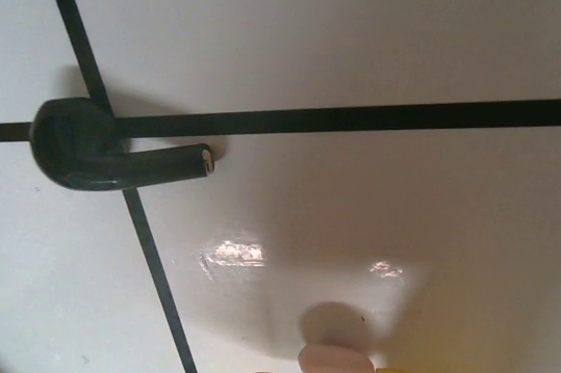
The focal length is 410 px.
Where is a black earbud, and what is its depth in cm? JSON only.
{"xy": [78, 149], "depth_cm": 7.3}
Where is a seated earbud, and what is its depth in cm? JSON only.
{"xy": [339, 372], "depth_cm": 9.0}
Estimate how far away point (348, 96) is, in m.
0.066
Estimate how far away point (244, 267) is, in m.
0.089
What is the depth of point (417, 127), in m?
0.066
